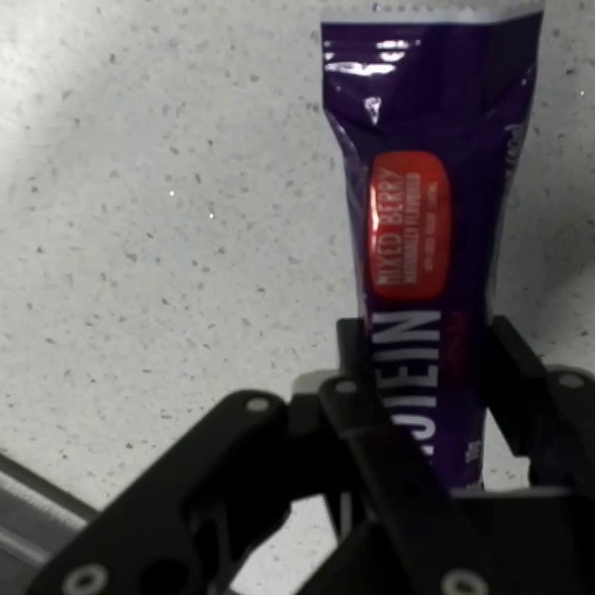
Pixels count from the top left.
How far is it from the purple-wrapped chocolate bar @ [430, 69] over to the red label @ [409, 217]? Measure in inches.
~1.2 in
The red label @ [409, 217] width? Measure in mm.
~19 mm
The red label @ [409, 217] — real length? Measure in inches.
~1.4 in
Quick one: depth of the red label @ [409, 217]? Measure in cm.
~13.6 cm
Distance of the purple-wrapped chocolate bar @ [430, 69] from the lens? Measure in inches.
~4.8 in
